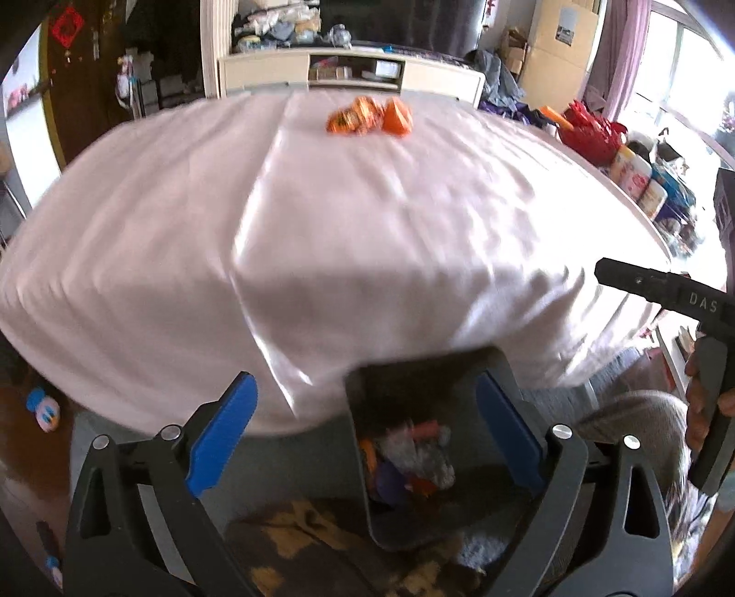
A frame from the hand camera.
What's the camera's distance to the spot at pixel (x=195, y=450)? -> ~5.8 cm.
Between the spot at pixel (x=392, y=144) and the spot at pixel (x=364, y=313), which is further from where the shot was taken? -> The spot at pixel (x=392, y=144).
Length of the straight line joining the spot at pixel (x=392, y=144) and the spot at pixel (x=454, y=61)? -> ~158.9 cm.
